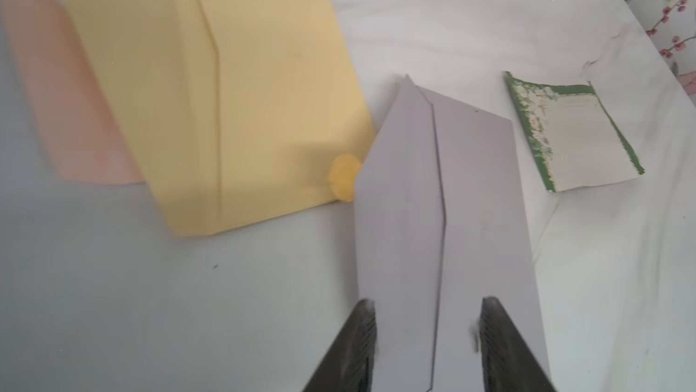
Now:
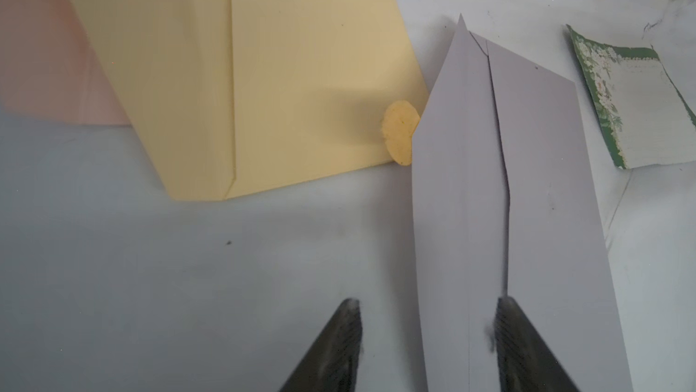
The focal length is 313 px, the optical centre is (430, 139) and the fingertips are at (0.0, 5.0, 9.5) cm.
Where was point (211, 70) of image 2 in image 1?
[202, 135]
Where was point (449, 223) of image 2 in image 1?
[391, 246]
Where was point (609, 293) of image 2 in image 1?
[533, 299]
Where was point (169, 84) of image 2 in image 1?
[172, 149]
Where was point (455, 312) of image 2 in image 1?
[394, 318]
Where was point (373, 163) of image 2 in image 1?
[326, 201]
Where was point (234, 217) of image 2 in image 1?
[221, 248]
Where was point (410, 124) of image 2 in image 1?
[352, 170]
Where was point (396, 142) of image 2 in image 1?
[340, 185]
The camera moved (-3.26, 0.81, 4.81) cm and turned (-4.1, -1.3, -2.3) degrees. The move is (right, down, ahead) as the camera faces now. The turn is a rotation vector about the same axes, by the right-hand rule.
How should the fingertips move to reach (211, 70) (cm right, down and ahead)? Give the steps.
In image 1: (202, 135)
Lens distortion: small, but non-square pixels can throw off triangulation
Estimated depth ~ 13.5 cm
Right of the camera ~ -9.5 cm
Down from the camera ~ -2.8 cm
Offset = (right, down, depth) - fingertips = (-9.5, -2.8, 13.5) - (0.0, 5.0, 9.5) = (-9.5, -7.8, 4.0) cm
Is that point where the fingertips would close? no
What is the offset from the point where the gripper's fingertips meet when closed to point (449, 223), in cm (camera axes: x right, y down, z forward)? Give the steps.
In image 1: (391, 246)
Lens distortion: small
With the camera's turn undone = (391, 246) rotated by (4.1, 1.3, 2.3) degrees = (395, 220)
Parallax in x = 395 - 449 = -54 px
Pixels from centre = 395 - 430 = -35 px
Depth = (focal length * move right - pixels from centre * move ahead) / parallax = (313 * (-3.26) - (-35) * 4.81) / (-54) = (-1020.38 - (-168.35)) / (-54) = -852.03 / (-54) = 15.8 cm
Right of the camera ~ 1.0 cm
Down from the camera ~ 3.9 cm
Offset = (right, down, depth) - fingertips = (1.0, 3.9, 15.8) - (0.0, 5.0, 9.5) = (1.0, -1.1, 6.3) cm
Is that point where the fingertips would close? no
